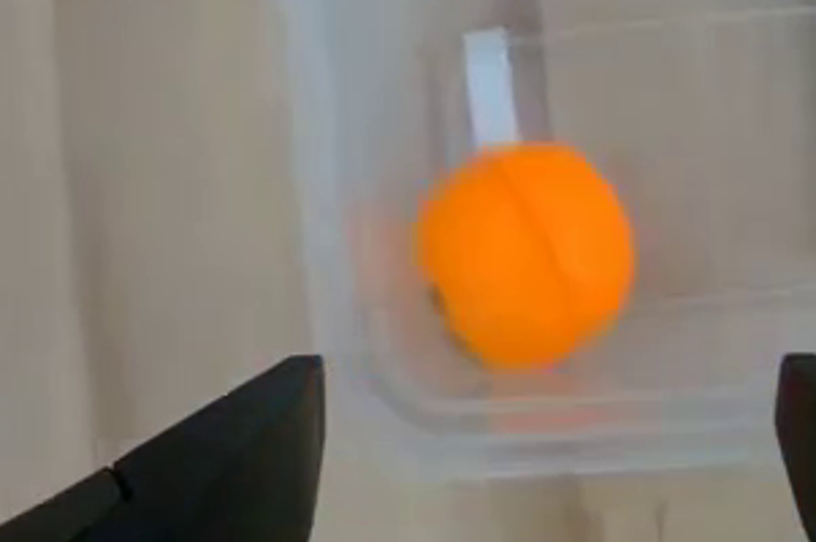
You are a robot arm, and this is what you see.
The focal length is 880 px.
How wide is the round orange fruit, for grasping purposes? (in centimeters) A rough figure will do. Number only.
5
